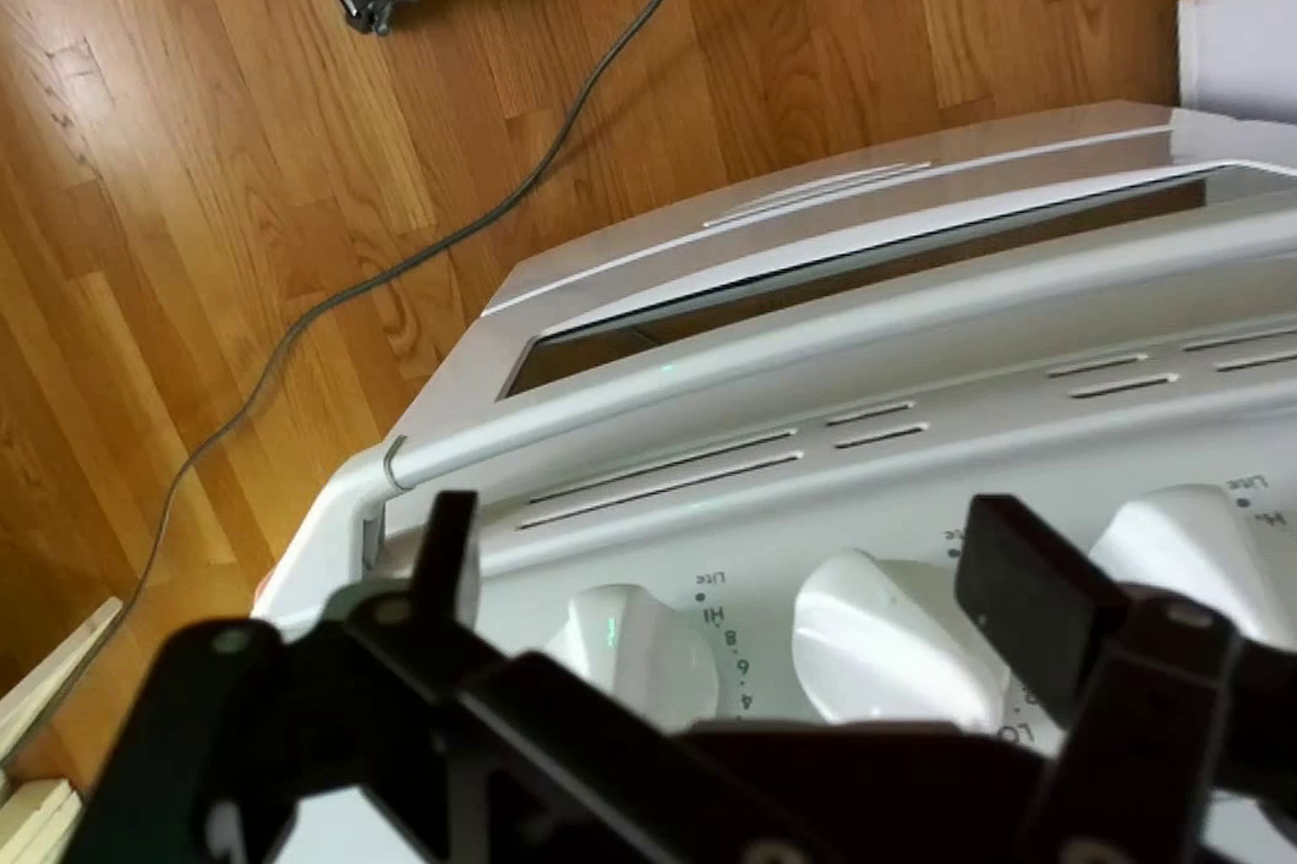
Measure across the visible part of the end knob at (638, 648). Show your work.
Physical span ~ 4.7 cm
Edges: (569, 602), (719, 703)
Span in pixels = sqrt((719 - 569)**2 + (703 - 602)**2) = 181 px
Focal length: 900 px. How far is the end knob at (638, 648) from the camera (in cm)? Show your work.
Distance from the camera = focal length * physical span / span in pixels = 900 * 4.7 / 181 = 23.4 cm
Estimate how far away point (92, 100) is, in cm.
113.8
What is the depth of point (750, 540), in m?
0.275
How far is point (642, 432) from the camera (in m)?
0.392
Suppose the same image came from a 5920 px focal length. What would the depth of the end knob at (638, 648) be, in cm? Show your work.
Distance from the camera = focal length * physical span / span in pixels = 5920 * 4.7 / 181 = 153.7 cm
